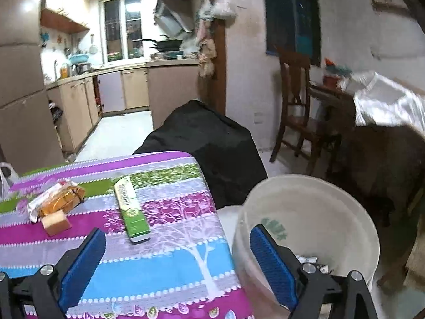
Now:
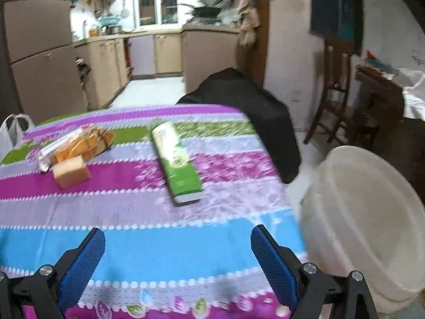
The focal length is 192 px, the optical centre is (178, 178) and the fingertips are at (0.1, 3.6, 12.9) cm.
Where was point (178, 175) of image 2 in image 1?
[132, 222]
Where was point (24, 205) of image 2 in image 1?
[22, 249]
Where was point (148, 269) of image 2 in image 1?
[116, 288]
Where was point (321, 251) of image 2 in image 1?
[245, 269]
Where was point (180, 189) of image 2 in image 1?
[134, 232]
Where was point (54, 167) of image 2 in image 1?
[42, 220]
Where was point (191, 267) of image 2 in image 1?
[144, 285]
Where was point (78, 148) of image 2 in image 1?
[58, 203]
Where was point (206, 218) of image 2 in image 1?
[154, 251]
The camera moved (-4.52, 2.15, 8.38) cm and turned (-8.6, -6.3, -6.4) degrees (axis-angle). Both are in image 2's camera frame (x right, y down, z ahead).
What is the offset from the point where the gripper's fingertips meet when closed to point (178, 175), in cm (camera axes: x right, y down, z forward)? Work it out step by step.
Match in image 1: (132, 222)
Lens distortion: too large to triangulate
Estimated depth ≈ 22.3 cm
Right of the camera = (x - centre x) * depth / focal length = (178 - 178) * 22.3 / 192 = 0.0 cm
Down from the camera = (y - centre y) * depth / focal length = (175 - 178) * 22.3 / 192 = -0.3 cm
From the fingertips = (right, down, depth) - fingertips = (0.0, -0.3, 22.3) - (0.1, 3.6, 12.9) = (-0.1, -3.9, 9.4) cm
Between the fingers? no
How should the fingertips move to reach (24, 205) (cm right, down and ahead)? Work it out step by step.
Match in image 1: (22, 249)
Lens distortion: too large to triangulate
Estimated depth ≈ 21.8 cm
Right of the camera ≈ -23.2 cm
Down from the camera ≈ 4.1 cm
From the fingertips = (right, down, depth) - fingertips = (-23.2, 4.1, 21.8) - (0.1, 3.6, 12.9) = (-23.3, 0.5, 8.9) cm
Between the fingers? no
